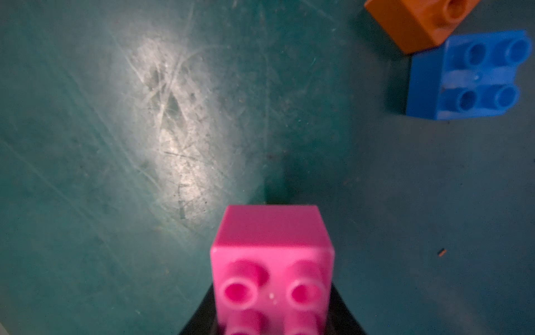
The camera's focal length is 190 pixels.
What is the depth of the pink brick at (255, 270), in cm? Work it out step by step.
True span: about 4.0 cm
Edges: (212, 270), (332, 270)
Apparent span = 332 - 212 = 120 px
Distance = focal length * true span / apparent span = 190 * 4.0 / 120 = 6.3 cm
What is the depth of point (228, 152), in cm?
10.4
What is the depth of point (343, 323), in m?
0.07
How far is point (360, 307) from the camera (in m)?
0.14
